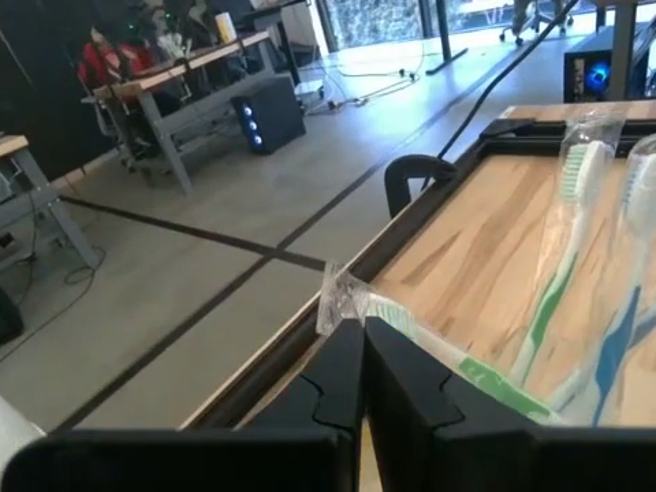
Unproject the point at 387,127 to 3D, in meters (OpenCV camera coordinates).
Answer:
(0.453, -0.903, 3.396)

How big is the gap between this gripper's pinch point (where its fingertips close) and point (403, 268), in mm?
360

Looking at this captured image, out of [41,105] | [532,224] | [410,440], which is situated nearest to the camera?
[410,440]

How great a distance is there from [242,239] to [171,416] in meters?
1.173

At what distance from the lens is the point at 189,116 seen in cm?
328.5

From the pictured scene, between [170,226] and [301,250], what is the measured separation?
3.944 feet

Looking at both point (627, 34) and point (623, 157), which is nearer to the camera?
point (623, 157)

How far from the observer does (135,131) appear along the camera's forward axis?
3.476 meters

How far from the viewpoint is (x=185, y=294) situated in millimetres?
2216

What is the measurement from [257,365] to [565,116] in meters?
0.570

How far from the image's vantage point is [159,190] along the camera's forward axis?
3.650 metres

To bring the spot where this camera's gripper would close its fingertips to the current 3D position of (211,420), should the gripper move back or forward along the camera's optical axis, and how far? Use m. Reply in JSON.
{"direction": "forward", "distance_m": 0.228}

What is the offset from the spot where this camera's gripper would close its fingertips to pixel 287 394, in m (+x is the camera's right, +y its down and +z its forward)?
(-0.015, 0.002, -0.043)

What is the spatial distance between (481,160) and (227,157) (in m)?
3.516

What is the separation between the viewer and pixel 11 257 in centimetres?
280.5

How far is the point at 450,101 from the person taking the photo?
11.301 feet

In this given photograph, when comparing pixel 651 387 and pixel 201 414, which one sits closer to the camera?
pixel 651 387

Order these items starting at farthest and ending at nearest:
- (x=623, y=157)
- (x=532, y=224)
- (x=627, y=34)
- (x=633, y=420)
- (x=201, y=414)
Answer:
(x=627, y=34)
(x=623, y=157)
(x=532, y=224)
(x=201, y=414)
(x=633, y=420)

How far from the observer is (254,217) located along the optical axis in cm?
273.8

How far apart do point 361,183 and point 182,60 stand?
1.635m

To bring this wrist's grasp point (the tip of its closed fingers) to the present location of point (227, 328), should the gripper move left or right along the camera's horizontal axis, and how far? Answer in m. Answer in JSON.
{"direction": "left", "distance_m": 0.439}

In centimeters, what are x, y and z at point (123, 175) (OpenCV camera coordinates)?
(-202.3, -69.6, 435.3)

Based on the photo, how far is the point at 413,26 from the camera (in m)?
4.572

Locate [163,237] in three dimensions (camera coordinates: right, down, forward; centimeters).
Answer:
(-107.4, -5.7, 287.2)

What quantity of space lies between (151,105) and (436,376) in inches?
133.09

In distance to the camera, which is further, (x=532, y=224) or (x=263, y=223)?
(x=263, y=223)

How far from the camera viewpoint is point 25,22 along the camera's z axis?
3.774 m
